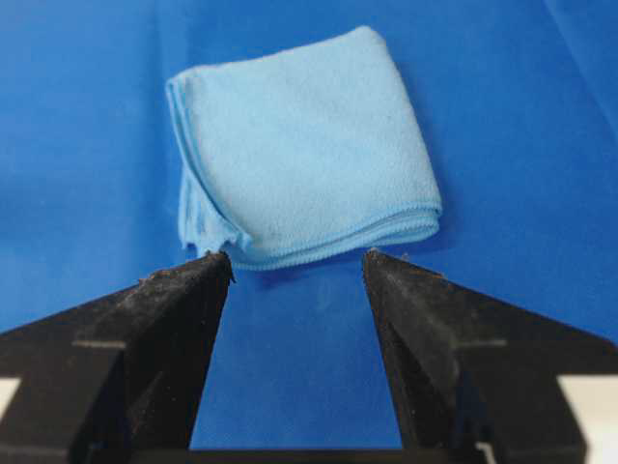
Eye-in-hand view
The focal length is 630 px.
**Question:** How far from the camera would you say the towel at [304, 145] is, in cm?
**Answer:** Maybe 37.8 cm.

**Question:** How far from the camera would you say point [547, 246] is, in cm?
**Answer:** Maybe 34.5 cm.

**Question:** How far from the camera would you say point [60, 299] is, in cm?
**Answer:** Maybe 35.3 cm.

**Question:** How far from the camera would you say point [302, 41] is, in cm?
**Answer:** Maybe 45.1 cm.

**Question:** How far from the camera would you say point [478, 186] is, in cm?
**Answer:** Maybe 37.0 cm.

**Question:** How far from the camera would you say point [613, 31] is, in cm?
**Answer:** Maybe 42.4 cm.

